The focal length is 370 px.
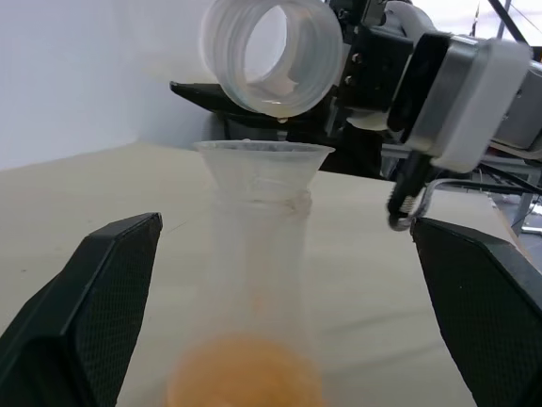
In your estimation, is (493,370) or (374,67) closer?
(493,370)

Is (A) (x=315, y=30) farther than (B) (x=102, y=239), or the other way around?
(A) (x=315, y=30)

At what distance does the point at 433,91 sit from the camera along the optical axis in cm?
14.5

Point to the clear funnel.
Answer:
[262, 166]

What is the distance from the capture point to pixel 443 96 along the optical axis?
14.0cm

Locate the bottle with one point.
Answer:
[260,289]

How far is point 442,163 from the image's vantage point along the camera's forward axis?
14.4 centimetres

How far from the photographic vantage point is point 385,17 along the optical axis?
0.174 meters

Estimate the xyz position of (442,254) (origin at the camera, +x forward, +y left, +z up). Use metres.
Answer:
(0.086, -0.040, -0.012)

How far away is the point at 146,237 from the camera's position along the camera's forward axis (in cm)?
8.9

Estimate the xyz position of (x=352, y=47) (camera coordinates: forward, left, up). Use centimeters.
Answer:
(15.9, -3.5, 6.6)

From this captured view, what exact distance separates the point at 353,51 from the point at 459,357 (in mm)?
126

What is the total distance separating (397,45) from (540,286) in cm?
11.9

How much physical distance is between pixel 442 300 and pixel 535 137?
0.150 metres

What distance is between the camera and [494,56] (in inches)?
4.81

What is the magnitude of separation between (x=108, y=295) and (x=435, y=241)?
0.073 m

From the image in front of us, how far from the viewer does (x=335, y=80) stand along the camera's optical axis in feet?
0.555

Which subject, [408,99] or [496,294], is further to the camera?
[408,99]

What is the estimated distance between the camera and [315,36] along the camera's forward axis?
164 mm
